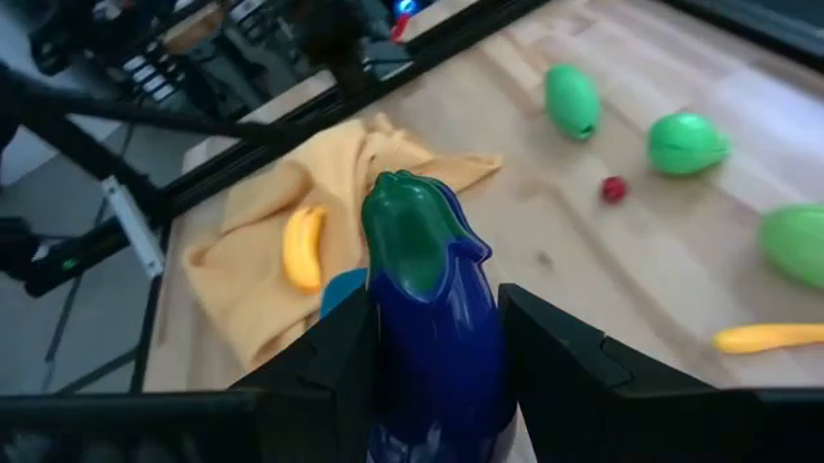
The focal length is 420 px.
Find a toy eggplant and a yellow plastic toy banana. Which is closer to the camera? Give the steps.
Toy eggplant: pixel (444, 399), depth ≈ 8.5 cm
Yellow plastic toy banana: pixel (304, 225), depth ≈ 44.5 cm
Depths: 8.5 < 44.5
Closer to the camera: toy eggplant
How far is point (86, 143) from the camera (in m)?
0.55
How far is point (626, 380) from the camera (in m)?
0.06
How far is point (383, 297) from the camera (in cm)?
9.2
